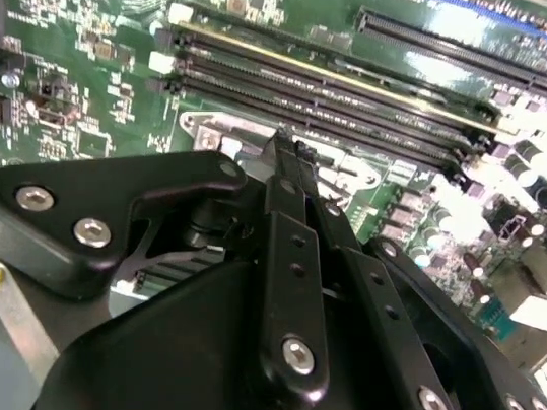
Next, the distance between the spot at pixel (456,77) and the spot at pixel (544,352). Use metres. roughly 0.152 meters
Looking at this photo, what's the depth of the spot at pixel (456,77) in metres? roughly 0.175 meters
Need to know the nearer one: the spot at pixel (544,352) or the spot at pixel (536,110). the spot at pixel (536,110)
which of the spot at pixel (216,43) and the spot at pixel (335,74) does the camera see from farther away the spot at pixel (216,43)
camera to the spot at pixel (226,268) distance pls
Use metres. roughly 0.085 meters
